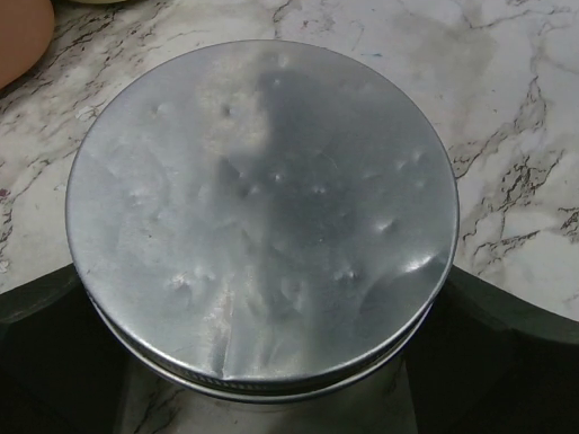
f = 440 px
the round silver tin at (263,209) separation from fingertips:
2.4 in
